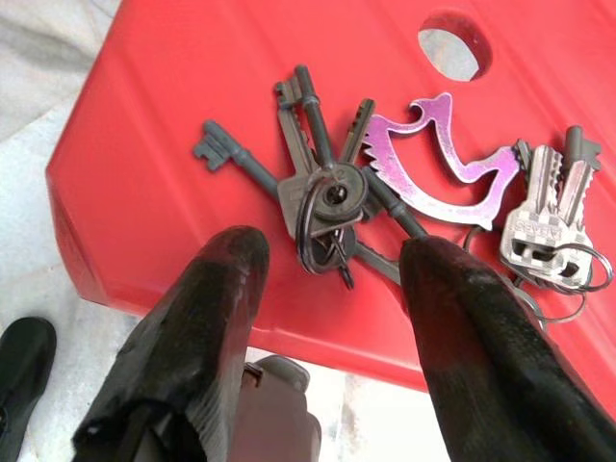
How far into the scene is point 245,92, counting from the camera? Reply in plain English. 13.8 cm from the camera.
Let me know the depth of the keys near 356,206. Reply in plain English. Close to 11.8 cm.
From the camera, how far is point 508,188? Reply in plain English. Depth: 13.8 cm.
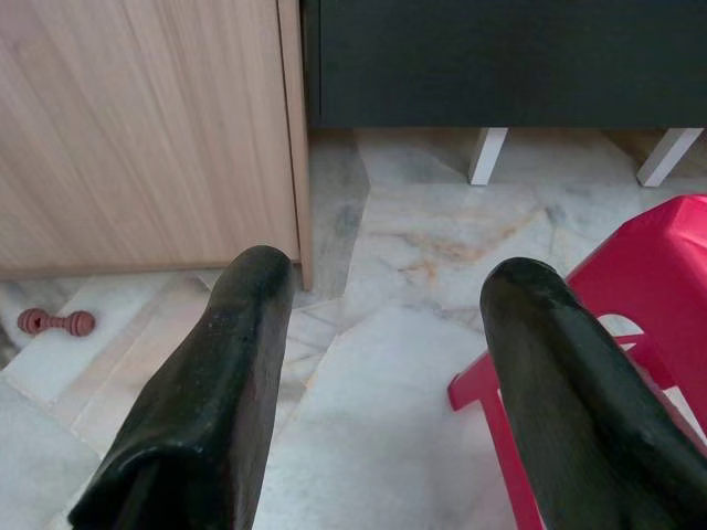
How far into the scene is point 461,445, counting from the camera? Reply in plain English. 64.8 cm from the camera.
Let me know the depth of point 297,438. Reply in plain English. Close to 64.2 cm.
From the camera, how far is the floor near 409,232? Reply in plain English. Depth: 89.6 cm.
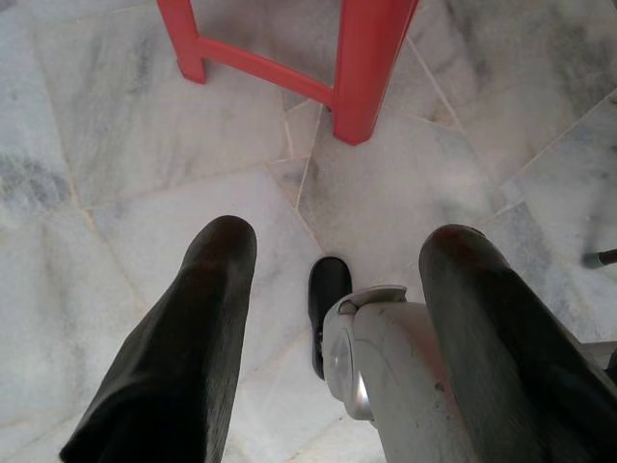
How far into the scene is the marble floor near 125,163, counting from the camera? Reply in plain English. 64.8 cm from the camera.
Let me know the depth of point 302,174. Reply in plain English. Close to 65.3 cm.
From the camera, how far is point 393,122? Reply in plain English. Depth: 66.3 cm.
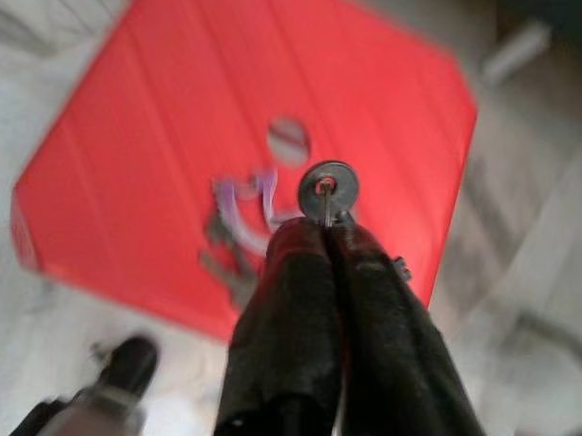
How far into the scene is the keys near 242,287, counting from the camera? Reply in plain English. 22.8 cm from the camera.
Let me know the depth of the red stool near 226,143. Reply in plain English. Close to 24.7 cm.
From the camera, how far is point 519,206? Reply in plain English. Depth: 86.1 cm.
